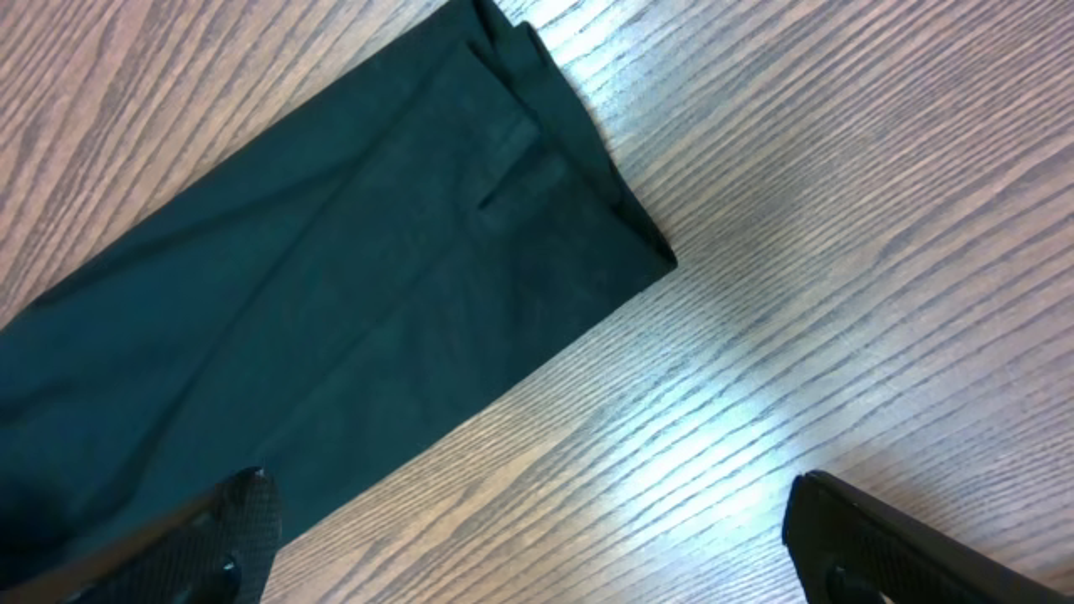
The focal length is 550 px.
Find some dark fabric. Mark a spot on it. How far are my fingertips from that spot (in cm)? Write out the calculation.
Where the fingertips would meet: at (530, 499), depth: about 9.5 cm
Dark fabric: at (420, 235), depth: about 24.8 cm
Forward = object depth - fingertip depth = 24.8 - 9.5 = 15.3 cm
Right of the fingertips: about -5.1 cm
Down from the fingertips: about -6.4 cm
Total distance = sqrt(forward^2 + right^2 + down^2) = sqrt(15.3^2 + (-5.1)^2 + (-6.4)^2) = 17.4 cm
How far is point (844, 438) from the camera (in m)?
0.252
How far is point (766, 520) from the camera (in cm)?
27.2
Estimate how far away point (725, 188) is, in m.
0.227
